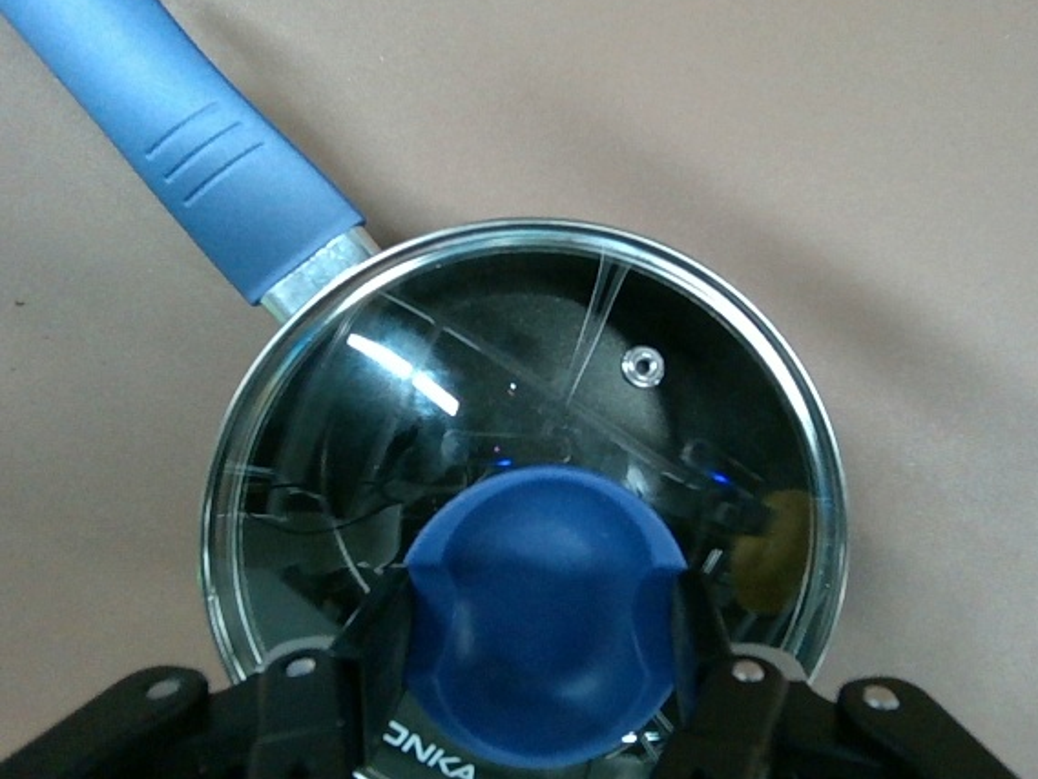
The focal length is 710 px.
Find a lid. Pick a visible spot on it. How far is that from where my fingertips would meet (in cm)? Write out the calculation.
Where the fingertips would meet: at (545, 630), depth ~ 16.4 cm
Lid: at (500, 347), depth ~ 18.2 cm
Ahead = object depth - fingertip depth = 18.2 - 16.4 = 1.8 cm
Right of the fingertips ~ -1.2 cm
Down from the fingertips ~ -6.6 cm
Total distance = sqrt(ahead**2 + right**2 + down**2) = sqrt(1.8**2 + (-1.2)**2 + (-6.6)**2) = 6.9 cm
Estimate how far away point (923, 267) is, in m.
0.288
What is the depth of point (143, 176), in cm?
16.6
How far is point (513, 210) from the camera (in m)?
0.268
